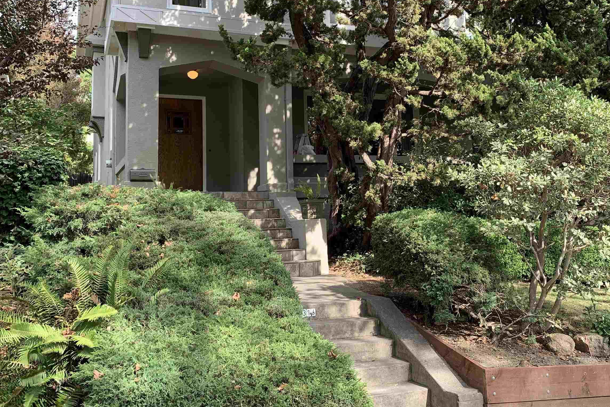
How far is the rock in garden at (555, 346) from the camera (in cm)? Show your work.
Edge pixels: (541, 343), (575, 343)
Real size ≈ 35.0 cm
Size in pixels = 575 - 541 = 34 px
Focal length ≈ 540 px
Depth = focal length × real size / size in pixels = 540 × 35.0 / 34 = 555.9 cm
